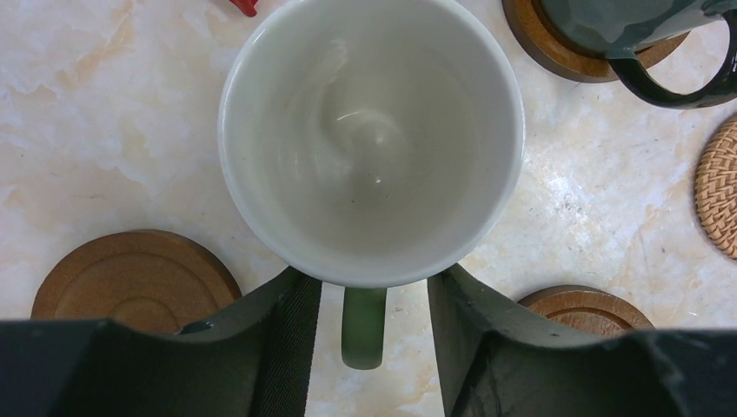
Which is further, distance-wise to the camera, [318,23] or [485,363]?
[318,23]

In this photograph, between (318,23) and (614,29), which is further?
(614,29)

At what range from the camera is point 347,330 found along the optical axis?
11.6cm

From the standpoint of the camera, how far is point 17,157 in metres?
0.199

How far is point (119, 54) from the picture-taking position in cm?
19.8

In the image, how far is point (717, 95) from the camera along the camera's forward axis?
134mm

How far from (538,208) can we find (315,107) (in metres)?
0.146

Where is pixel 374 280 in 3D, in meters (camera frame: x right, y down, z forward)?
(0.000, 0.019, 0.099)

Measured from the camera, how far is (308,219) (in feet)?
0.385

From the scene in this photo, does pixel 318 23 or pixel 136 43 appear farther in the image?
pixel 136 43

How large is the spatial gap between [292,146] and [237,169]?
0.029m

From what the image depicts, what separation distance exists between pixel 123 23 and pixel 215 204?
107 millimetres

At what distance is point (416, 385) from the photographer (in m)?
0.216

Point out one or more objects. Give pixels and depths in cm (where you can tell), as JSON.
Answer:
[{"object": "small red packet", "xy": [245, 5]}, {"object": "light yellow-green cup", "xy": [372, 140], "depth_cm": 14.2}]

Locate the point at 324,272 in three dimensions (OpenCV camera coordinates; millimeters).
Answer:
(-13, 17, 98)

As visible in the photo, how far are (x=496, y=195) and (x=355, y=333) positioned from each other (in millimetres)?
59

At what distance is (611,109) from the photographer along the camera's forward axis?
0.212 meters

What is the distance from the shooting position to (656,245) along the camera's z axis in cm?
21.7
